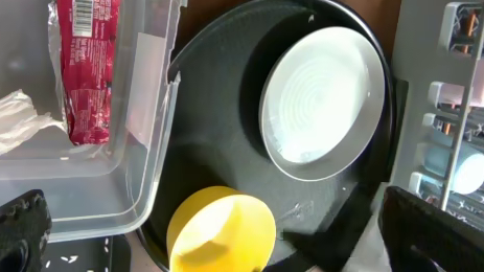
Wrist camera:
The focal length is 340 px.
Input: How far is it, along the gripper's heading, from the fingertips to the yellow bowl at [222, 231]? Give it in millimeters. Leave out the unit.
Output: 207
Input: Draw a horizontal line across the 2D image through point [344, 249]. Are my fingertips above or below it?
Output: above
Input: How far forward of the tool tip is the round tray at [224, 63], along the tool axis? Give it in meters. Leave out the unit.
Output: 0.257
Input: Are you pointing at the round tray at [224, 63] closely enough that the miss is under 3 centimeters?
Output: no
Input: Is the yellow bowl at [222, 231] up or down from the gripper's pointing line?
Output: down
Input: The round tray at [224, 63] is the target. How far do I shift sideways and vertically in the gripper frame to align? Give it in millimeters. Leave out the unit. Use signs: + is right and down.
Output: (8, 61)
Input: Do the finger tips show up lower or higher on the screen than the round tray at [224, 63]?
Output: lower
